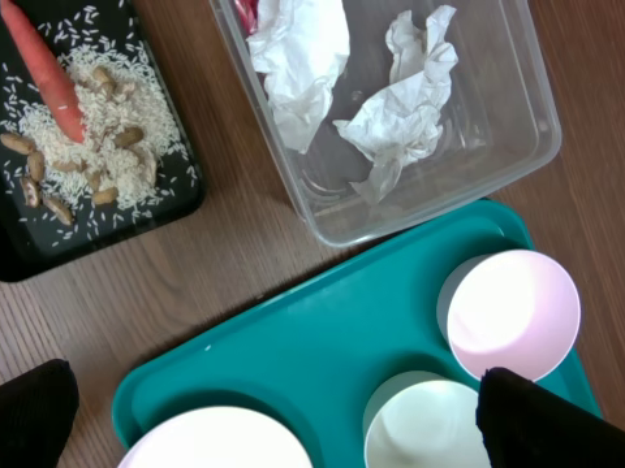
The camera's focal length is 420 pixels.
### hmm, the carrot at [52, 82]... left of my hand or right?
Confirmed: left.

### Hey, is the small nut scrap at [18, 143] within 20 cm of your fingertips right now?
no

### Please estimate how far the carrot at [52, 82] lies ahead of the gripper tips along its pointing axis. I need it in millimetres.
That'd be 268 mm.

